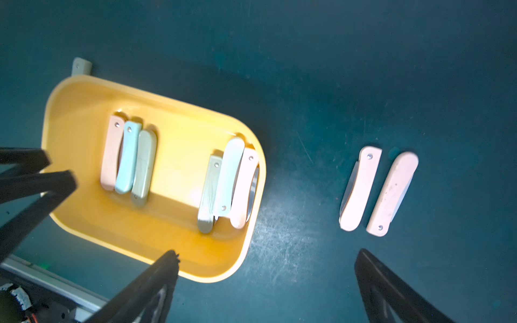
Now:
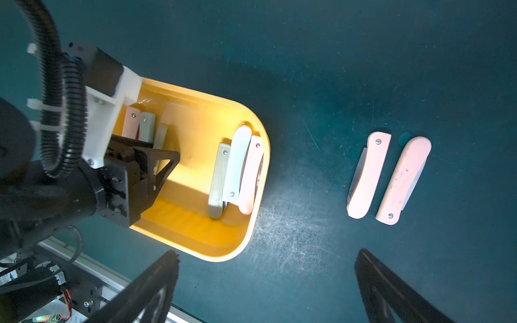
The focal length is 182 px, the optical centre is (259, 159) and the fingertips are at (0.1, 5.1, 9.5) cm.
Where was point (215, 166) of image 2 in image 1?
[206, 178]
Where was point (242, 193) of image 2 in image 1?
[234, 207]
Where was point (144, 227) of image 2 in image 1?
[122, 245]
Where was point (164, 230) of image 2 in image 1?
[146, 248]
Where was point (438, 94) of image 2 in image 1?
[425, 112]
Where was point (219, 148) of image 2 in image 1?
[209, 160]
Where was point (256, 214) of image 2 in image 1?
[252, 230]
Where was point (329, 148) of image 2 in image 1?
[323, 162]
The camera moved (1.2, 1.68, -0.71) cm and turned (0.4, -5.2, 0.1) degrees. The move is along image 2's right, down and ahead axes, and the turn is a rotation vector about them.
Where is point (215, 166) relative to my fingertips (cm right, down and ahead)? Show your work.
In image 1: (206, 178)
Lens distortion: small
Corrected for the turn = (206, 178) rotated by (-0.4, 5.2, -0.1) degrees = (224, 179)
Shift in y = 179 - 166 = 13 px
Pixels from centre = 179 - 159 = 20 px
Depth = (focal length · move down - pixels from centre · move ahead) / shift = (182 · 1.68 - 20 · (-0.71)) / 13 = (305.76 - (-14.2)) / 13 = 319.96 / 13 = 24.6 cm
Right of the camera ≈ -5.9 cm
Down from the camera ≈ 0.8 cm
From the fingertips = (right, down, depth) - fingertips = (-5.9, 0.8, 24.6) - (0.1, 5.1, 9.5) = (-6.0, -4.3, 15.1) cm
Between the fingers? no
